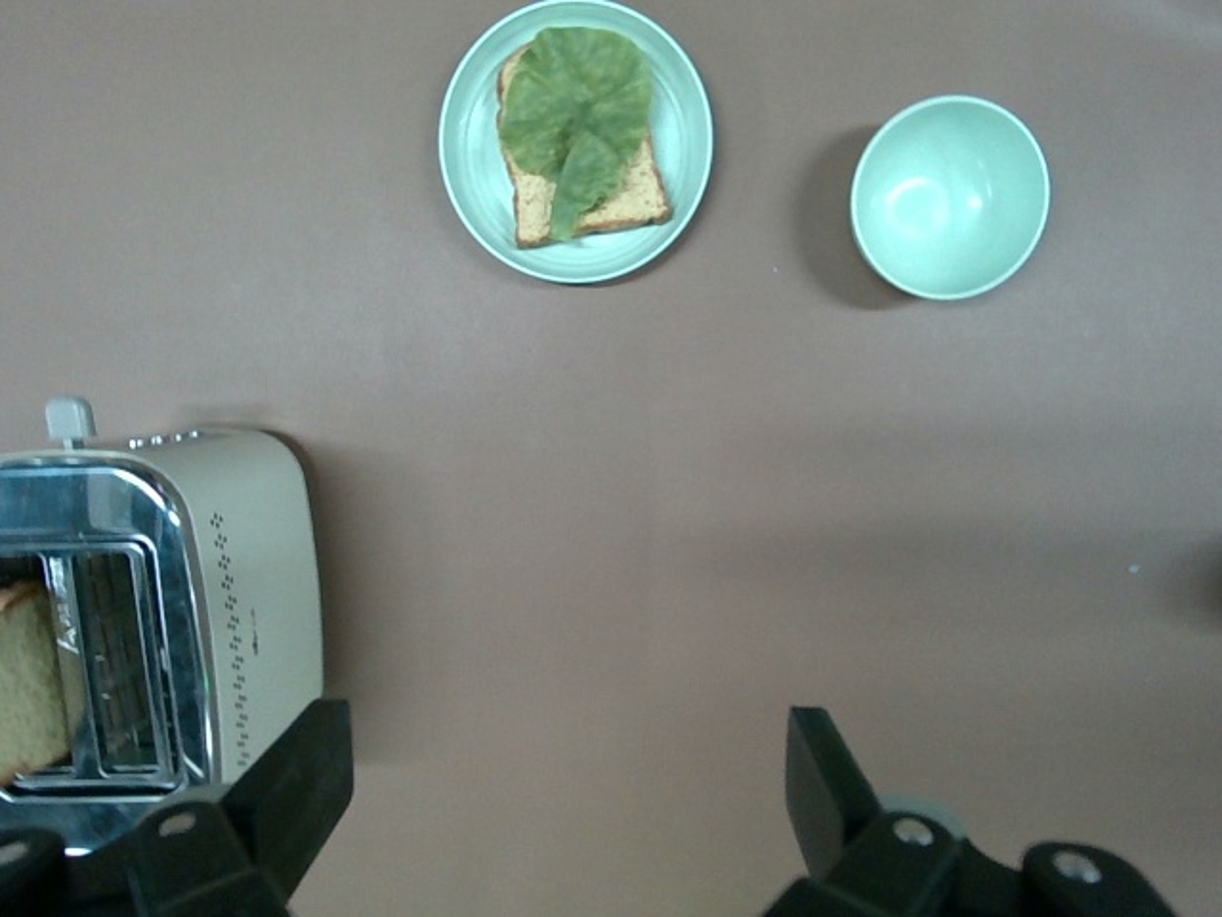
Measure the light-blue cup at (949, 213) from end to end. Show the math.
True span ≈ 13.6 cm
Endpoints: (949, 96), (949, 298)
Apparent span = 298 - 96 = 202 px
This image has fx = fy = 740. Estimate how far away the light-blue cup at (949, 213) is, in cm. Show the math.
Distance = focal length × true span / apparent span = 740 × 13.6 / 202 = 49.8 cm
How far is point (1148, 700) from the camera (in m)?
0.608
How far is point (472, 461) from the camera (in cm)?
59.4
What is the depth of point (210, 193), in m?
0.568
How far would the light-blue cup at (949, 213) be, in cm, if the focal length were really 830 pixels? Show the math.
Distance = focal length × true span / apparent span = 830 × 13.6 / 202 = 55.9 cm
